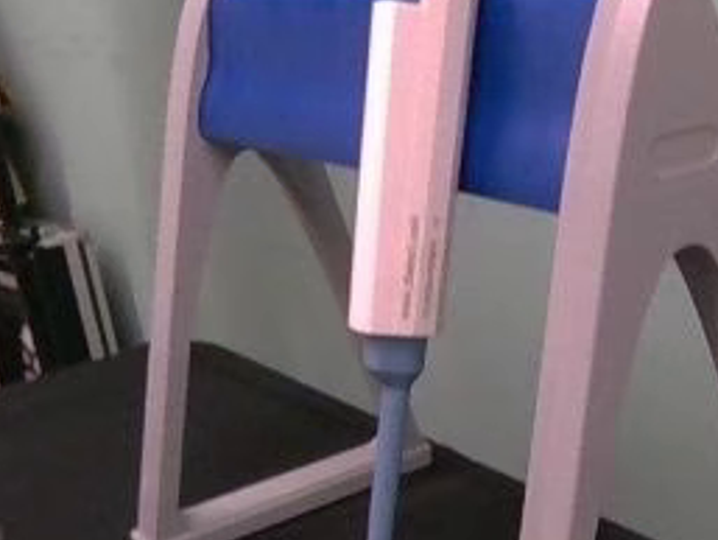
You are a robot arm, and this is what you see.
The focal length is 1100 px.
The estimated depth of the spot at pixel x=6, y=493 from the camera is 26.5 inches.
The spot at pixel x=157, y=9 appears at a camera distance of 56.2 inches.
Seen from the camera, the spot at pixel x=169, y=4 lies at a depth of 55.2 inches.
